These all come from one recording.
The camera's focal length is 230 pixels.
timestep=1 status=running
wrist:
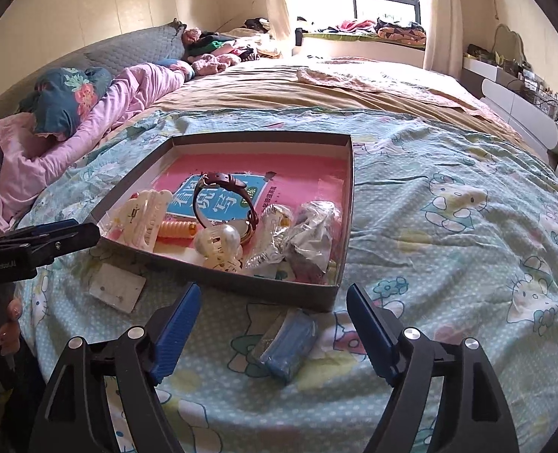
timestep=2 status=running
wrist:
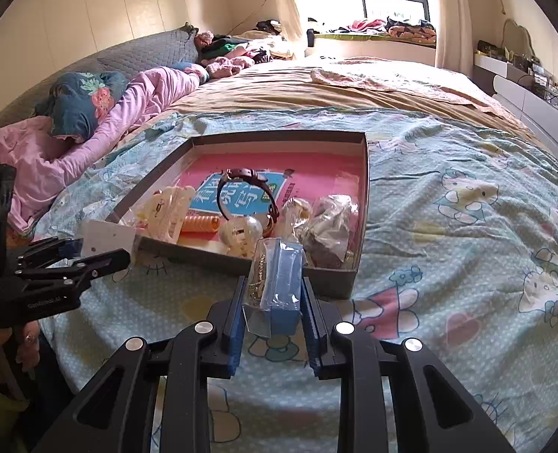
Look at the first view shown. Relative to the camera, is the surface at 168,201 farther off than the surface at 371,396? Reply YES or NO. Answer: YES
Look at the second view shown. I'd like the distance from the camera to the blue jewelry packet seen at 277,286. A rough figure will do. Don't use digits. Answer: ten centimetres
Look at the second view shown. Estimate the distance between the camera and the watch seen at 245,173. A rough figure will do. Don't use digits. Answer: nineteen centimetres
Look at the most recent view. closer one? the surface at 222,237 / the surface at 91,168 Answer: the surface at 222,237
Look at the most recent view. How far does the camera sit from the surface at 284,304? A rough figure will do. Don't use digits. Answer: ten centimetres
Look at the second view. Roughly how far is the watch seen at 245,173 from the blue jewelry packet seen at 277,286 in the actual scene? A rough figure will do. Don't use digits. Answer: eleven centimetres
